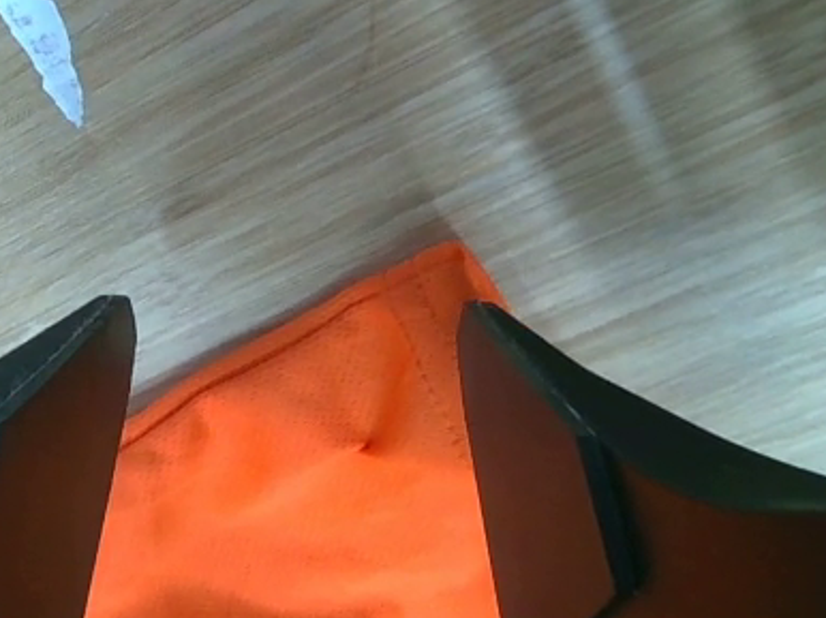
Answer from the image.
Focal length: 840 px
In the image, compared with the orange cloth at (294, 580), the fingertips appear higher.
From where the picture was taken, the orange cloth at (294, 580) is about 19.1 centimetres away.
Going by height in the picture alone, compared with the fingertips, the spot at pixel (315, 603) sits lower.
